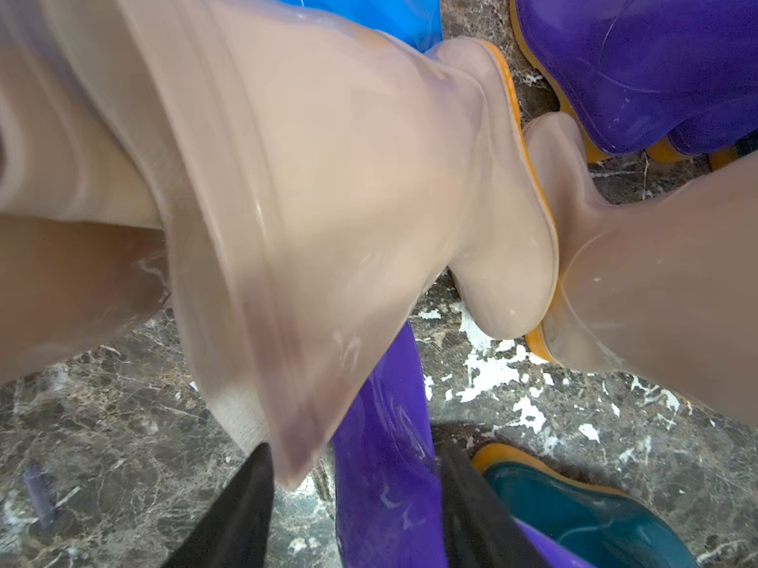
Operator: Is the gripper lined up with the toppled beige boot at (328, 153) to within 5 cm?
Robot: no
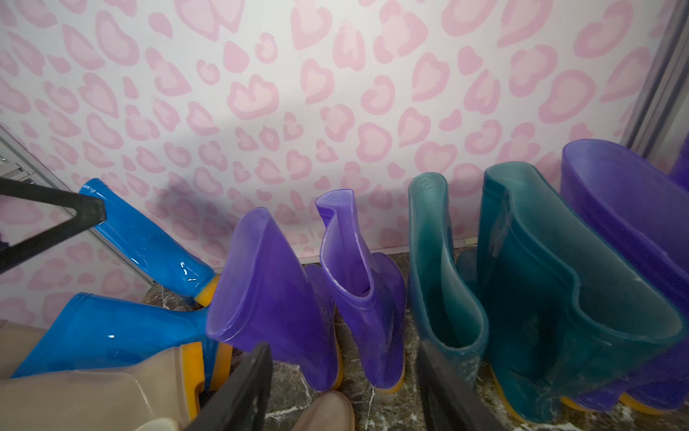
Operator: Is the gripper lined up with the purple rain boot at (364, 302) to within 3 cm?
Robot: no
